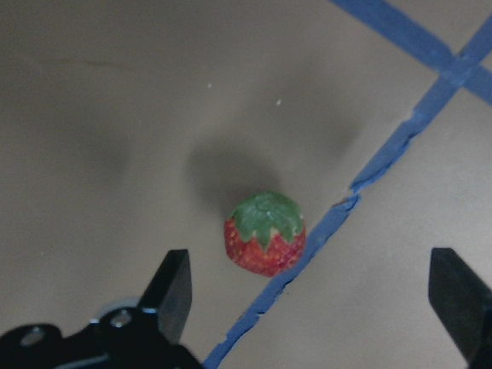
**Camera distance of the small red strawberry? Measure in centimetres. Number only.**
14

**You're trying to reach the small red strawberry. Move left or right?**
left

